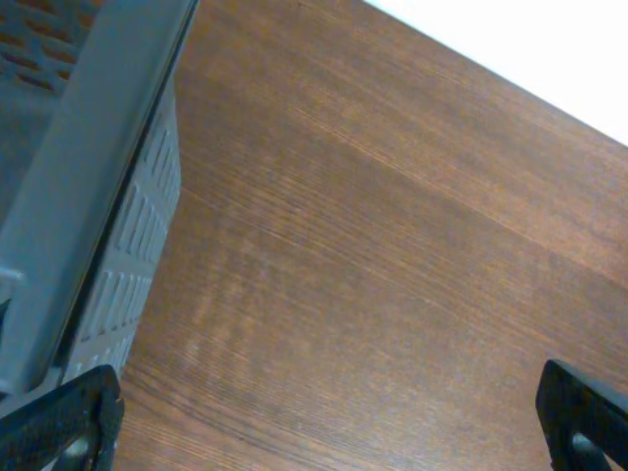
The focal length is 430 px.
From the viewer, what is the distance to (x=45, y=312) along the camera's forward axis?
0.108 meters

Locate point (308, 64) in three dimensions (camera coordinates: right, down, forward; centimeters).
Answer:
(-0.5, -16.3, 40.5)

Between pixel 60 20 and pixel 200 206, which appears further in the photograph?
pixel 200 206

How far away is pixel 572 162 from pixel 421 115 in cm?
17.2

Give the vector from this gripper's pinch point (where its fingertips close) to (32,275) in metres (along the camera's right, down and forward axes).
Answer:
(-0.074, -0.024, 0.014)

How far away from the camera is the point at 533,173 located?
16.68 inches

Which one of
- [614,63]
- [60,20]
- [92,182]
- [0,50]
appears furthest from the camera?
[614,63]

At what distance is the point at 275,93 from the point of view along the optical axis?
39.6cm

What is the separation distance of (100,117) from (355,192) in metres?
0.291

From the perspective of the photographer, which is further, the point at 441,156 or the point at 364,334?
the point at 441,156

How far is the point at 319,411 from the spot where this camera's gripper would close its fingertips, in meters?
0.286

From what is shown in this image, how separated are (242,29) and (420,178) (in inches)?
8.62

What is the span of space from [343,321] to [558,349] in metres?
0.215

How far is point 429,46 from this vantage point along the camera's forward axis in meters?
0.429

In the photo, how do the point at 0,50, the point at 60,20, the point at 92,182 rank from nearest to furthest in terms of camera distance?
the point at 92,182 < the point at 60,20 < the point at 0,50

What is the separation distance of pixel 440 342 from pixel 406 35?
30.4cm

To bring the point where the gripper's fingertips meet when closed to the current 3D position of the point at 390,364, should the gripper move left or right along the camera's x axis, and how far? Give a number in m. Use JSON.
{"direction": "right", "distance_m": 0.065}

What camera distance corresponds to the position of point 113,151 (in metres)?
0.117

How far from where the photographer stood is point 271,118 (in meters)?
0.392

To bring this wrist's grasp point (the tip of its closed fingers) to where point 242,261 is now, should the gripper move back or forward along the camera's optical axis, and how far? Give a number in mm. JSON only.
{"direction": "forward", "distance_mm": 272}

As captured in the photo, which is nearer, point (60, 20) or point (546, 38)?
point (60, 20)

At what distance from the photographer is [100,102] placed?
0.388 feet

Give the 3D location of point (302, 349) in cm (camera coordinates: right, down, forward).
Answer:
(-0.9, 9.8, 36.3)

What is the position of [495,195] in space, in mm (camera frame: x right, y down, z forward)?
(180, -40, 414)

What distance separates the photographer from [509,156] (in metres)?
0.423

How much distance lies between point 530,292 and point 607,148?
0.188m

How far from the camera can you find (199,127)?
1.247 ft
